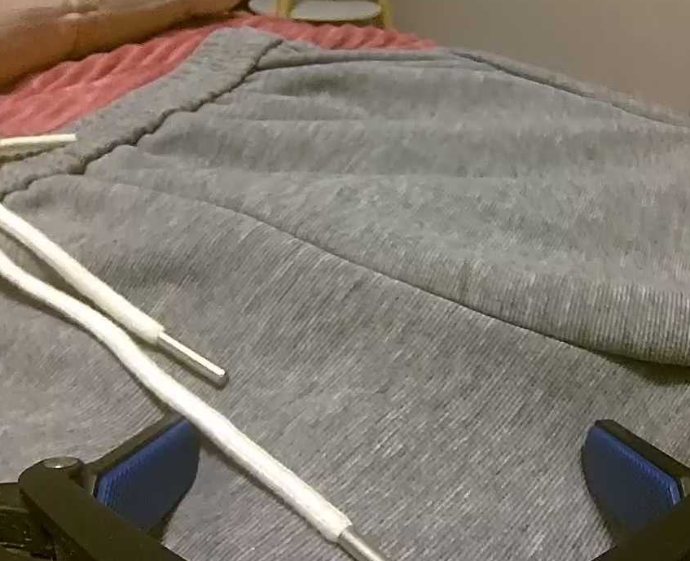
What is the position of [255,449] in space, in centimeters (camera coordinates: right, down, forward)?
(-1.9, 3.6, 12.6)

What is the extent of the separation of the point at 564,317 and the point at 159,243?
118 millimetres

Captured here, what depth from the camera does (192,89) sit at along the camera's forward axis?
29.3 centimetres

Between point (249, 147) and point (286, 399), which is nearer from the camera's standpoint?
point (286, 399)

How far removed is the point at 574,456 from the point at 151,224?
0.138m

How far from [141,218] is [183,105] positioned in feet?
0.364

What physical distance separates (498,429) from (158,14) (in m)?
0.428

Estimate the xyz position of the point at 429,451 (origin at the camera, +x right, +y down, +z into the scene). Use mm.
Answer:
(18, 37, 127)

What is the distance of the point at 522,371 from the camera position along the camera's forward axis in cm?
14.0

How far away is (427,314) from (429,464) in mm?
42

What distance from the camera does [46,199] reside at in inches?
7.82

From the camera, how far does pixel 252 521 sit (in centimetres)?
11.4

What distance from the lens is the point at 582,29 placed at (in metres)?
1.593

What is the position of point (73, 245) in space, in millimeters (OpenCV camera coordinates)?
(-84, -11, 175)

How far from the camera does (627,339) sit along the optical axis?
0.141m

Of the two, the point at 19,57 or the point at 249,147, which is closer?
the point at 249,147

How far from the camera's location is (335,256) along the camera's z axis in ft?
0.563

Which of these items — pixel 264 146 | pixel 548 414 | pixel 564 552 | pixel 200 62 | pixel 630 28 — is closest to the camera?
pixel 564 552

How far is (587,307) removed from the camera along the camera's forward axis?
150mm

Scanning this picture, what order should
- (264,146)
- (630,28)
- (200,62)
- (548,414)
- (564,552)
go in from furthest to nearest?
(630,28)
(200,62)
(264,146)
(548,414)
(564,552)

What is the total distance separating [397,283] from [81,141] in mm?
164

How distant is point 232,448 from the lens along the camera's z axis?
0.126 m

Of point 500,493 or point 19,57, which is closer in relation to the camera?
point 500,493
